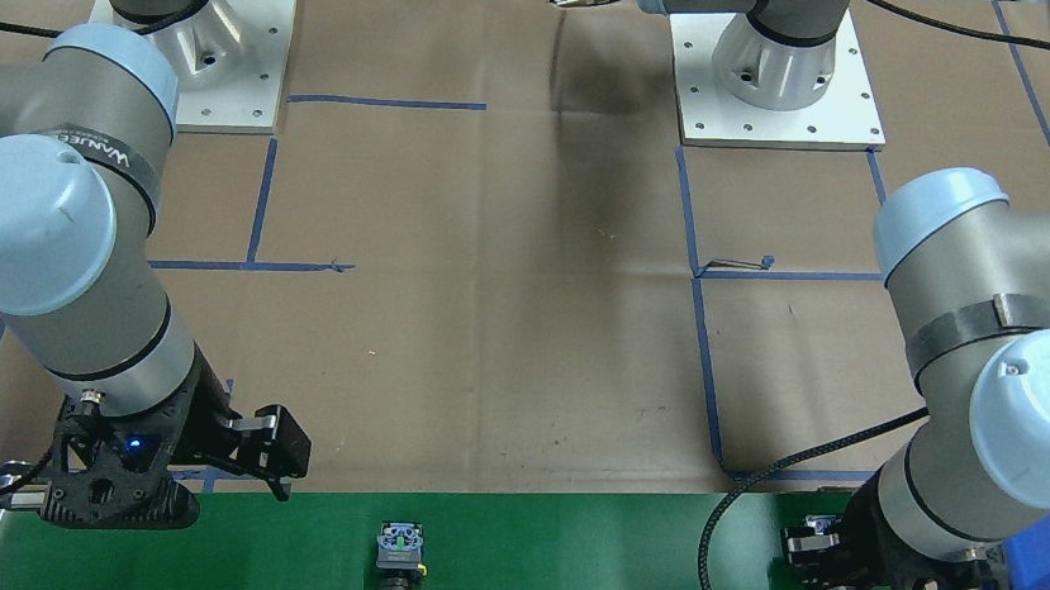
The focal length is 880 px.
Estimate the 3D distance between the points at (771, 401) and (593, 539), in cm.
26.7
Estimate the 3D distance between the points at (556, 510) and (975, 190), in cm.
42.7
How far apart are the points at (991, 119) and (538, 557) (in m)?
0.835
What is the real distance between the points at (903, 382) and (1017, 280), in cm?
49.1
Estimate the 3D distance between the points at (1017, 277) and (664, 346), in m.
0.490
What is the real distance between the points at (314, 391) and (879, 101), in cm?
78.9
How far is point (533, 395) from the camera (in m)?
0.900
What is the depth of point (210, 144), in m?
1.044
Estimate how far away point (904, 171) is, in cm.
108.3
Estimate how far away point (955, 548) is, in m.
0.503
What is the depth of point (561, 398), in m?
0.898
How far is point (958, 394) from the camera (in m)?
0.452
